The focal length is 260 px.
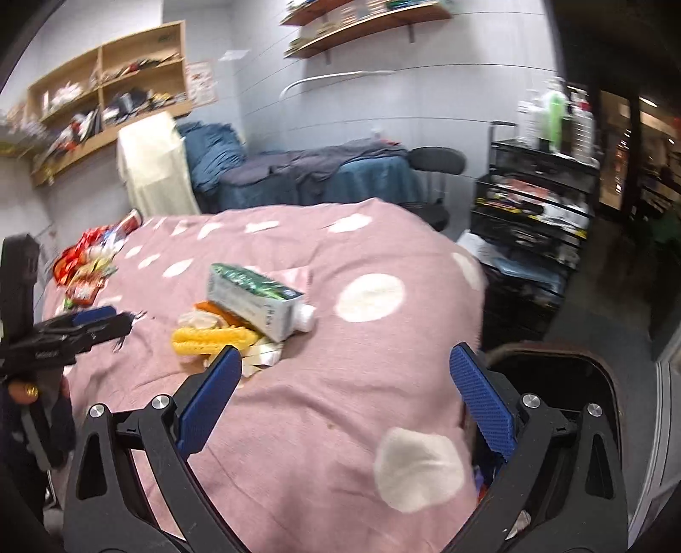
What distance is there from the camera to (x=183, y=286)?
1.192 ft

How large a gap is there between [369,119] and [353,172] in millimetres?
709

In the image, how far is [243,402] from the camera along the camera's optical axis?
6.99 inches

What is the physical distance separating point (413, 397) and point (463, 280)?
19.8 cm

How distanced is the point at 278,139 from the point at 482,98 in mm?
1915

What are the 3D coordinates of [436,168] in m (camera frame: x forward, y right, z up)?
(1.153, 0.444, 0.522)

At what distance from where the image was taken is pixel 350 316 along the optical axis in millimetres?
252

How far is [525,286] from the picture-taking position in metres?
0.599

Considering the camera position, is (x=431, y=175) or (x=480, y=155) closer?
(x=480, y=155)

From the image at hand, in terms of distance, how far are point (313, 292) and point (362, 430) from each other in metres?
0.191

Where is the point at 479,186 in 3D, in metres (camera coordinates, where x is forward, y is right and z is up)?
(0.609, 0.357, 0.235)

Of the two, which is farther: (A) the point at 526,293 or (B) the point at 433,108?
(B) the point at 433,108

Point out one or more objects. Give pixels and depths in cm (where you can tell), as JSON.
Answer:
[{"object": "black stool", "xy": [434, 164], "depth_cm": 115.6}, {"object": "carton", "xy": [255, 300], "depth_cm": 25.0}, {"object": "dark trash bin", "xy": [566, 374]}, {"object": "black wire cart", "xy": [536, 221]}]

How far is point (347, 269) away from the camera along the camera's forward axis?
310 mm

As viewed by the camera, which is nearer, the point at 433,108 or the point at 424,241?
the point at 424,241

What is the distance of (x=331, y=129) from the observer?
5.545 feet

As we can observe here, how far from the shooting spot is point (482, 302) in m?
0.354

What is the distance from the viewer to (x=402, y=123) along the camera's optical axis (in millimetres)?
1288
